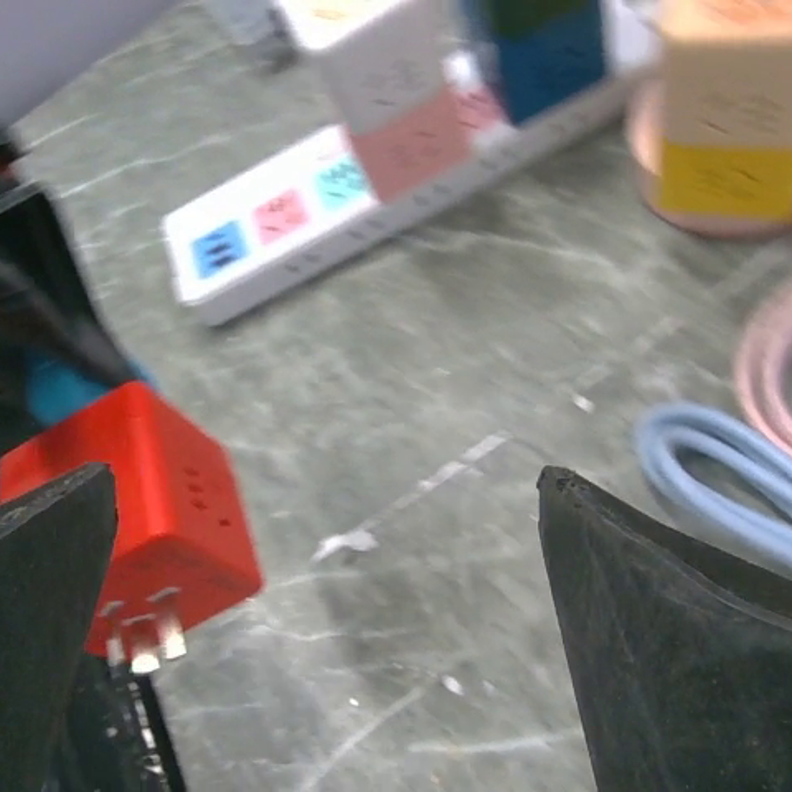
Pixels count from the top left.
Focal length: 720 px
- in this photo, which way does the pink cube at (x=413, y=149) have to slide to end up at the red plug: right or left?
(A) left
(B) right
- (A) left
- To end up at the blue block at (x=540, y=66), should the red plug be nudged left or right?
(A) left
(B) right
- (B) right
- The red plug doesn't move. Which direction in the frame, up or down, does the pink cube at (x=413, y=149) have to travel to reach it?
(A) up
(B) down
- (B) down
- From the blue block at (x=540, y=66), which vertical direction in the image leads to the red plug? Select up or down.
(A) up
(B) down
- (B) down
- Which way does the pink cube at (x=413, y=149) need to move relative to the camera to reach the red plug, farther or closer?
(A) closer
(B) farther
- (A) closer
